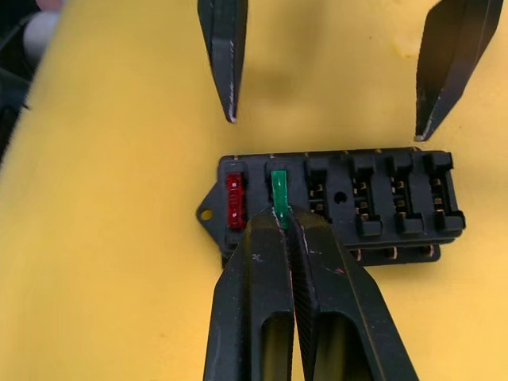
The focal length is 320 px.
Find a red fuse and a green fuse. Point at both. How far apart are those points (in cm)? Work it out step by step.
Red fuse: pixel (236, 202), depth ~ 11.7 cm
Green fuse: pixel (278, 190), depth ~ 11.5 cm
Gap in the image plane ~ 1.6 cm
Depth gap = 11.7 - 11.5 = 0.2 cm
Straight-line distance = sqrt(gap in the image plane**2 + depth gap**2) = sqrt(1.6**2 + 0.2**2) = 1.6 cm
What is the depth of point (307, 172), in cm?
12.0
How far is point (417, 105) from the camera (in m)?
0.119
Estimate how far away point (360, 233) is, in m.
0.116
